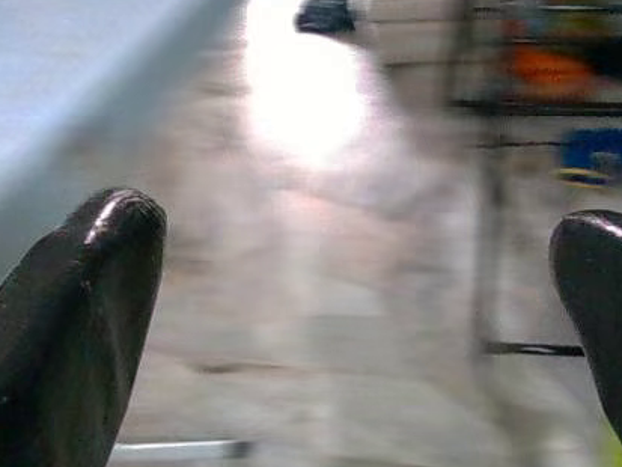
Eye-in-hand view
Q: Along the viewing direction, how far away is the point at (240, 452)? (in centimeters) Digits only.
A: 91.5
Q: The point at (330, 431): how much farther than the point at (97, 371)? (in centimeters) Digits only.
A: 85.1
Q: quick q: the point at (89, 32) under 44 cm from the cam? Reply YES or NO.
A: YES.
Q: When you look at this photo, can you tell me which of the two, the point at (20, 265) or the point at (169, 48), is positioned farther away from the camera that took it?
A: point at (169, 48)
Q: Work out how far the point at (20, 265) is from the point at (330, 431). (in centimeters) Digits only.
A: 90.3
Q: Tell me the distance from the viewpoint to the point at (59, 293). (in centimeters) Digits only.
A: 6.8
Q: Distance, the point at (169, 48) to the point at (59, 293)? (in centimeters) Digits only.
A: 34.8
